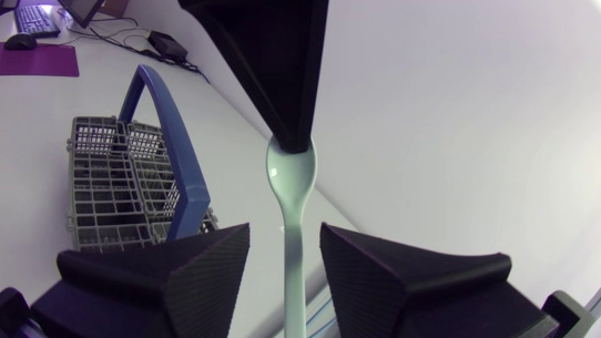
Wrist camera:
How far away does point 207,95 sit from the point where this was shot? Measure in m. 0.838 m
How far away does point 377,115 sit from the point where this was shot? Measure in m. 0.665 m
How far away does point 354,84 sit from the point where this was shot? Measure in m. 0.685 m
